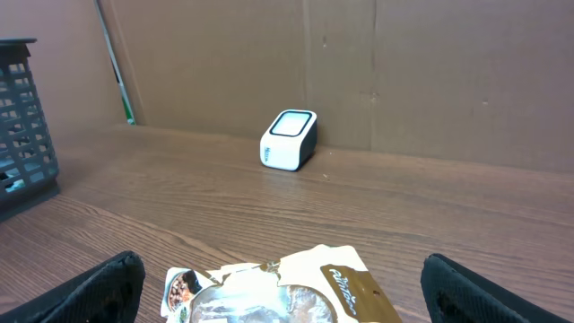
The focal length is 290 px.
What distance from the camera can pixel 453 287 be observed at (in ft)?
0.255

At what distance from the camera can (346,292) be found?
27.7cm

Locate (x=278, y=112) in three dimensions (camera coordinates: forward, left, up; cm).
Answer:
(71.6, 1.4, 11.7)

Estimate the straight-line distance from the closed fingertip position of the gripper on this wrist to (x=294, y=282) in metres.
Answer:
0.207

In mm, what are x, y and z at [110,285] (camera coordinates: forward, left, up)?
(78, 47, -34)

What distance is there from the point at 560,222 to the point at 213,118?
0.753m

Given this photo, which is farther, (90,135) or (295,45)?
(90,135)

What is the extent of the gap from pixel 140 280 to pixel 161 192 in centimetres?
48.4

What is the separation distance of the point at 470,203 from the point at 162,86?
2.780ft

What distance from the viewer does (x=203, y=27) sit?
0.727 metres

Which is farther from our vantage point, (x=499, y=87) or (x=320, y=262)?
(x=499, y=87)

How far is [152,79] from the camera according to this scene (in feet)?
2.952

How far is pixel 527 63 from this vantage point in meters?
0.459

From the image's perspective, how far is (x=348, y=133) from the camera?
64.7cm

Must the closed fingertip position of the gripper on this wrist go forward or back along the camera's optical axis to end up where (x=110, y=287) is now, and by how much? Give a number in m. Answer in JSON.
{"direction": "back", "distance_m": 0.017}

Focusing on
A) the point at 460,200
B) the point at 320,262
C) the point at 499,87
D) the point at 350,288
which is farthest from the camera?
the point at 499,87

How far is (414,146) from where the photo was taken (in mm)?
591

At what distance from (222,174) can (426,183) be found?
37.8 cm

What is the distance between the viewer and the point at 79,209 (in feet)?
1.668

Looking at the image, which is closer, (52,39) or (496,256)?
(496,256)

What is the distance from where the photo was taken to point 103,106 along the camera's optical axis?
101.2cm

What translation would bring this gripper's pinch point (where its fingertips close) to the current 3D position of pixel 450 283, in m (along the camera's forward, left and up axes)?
(-0.016, -0.046, 0.001)

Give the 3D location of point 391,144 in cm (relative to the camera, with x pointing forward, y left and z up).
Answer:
(61.1, -22.5, 3.4)

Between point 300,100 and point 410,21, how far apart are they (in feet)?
0.878

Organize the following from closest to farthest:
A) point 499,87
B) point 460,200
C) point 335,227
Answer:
point 335,227
point 460,200
point 499,87

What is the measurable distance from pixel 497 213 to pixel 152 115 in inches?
37.77

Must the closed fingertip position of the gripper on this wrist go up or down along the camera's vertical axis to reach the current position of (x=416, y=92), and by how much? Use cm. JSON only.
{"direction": "up", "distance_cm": 16.3}
